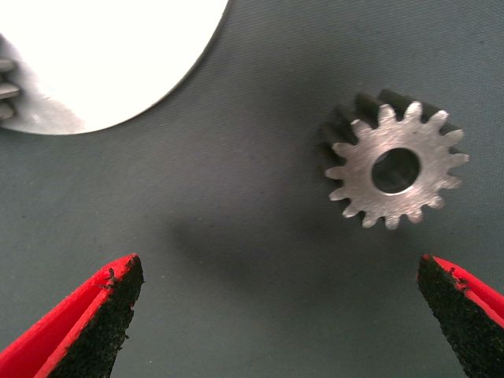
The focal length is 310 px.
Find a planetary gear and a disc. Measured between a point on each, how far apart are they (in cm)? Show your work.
Planetary gear: at (394, 159), depth ~ 10.3 cm
Disc: at (97, 62), depth ~ 9.8 cm
Gap across the image ~ 10.4 cm
Depth gap = 10.3 - 9.8 = 0.5 cm
Total distance = sqrt(gap across the image**2 + depth gap**2) = sqrt(10.4**2 + 0.5**2) = 10.4 cm
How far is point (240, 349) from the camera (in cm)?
16.4
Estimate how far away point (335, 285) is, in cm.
14.4
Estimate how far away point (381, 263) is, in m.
0.138
